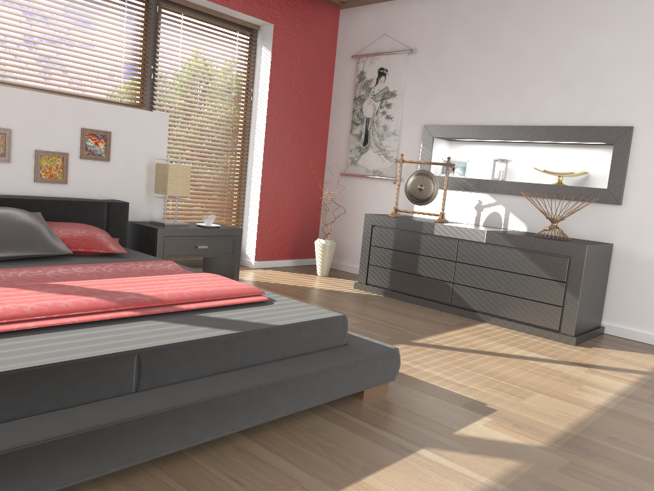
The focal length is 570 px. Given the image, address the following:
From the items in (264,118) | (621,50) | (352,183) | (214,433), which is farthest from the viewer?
(352,183)

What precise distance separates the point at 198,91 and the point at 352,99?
1441mm

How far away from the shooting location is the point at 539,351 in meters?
3.19

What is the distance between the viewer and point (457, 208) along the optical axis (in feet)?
14.9

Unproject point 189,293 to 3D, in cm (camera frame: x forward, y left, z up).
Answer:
(218, 53, -19)

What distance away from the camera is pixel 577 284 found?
3.38 m

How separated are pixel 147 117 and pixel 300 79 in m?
1.64

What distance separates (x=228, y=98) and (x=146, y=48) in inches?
32.2

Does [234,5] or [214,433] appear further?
[234,5]

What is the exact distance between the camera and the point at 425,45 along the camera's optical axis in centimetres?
473

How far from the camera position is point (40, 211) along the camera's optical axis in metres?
3.38

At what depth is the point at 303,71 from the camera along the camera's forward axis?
5126mm

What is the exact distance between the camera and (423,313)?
387 cm

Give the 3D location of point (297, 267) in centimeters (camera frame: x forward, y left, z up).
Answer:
(532, 28, -21)

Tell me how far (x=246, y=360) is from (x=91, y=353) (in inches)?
21.0

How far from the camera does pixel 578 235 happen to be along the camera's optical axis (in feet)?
12.8

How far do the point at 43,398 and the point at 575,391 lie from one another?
218 centimetres

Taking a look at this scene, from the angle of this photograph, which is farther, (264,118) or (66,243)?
(264,118)

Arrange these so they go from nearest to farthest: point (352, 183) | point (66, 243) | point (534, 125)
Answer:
point (66, 243) → point (534, 125) → point (352, 183)

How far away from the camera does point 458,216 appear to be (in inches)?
179

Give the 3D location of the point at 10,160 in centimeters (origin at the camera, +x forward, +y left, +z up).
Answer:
(338, 189, 51)

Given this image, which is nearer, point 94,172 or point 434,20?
point 94,172

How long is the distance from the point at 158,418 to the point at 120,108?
287cm
